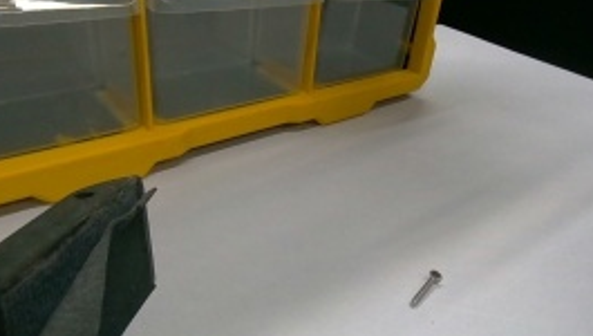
Tell me by how much the spot at pixel (193, 178) is farther from the camera than the spot at pixel (321, 330). Reply in plain English. By about 9.1 cm.
Tell me by how much the spot at pixel (551, 92) is farther from the camera than the small screw @ (426, 285). Reply in plain English. By about 27.0 cm.
Tell me by how much the spot at pixel (271, 142) is farther from the camera than the spot at pixel (209, 321). Reply in plain English. By about 14.1 cm.
Tell me by how much the spot at pixel (345, 66) is farther from the camera than the spot at pixel (88, 70). Reply in plain English. By about 12.1 cm.
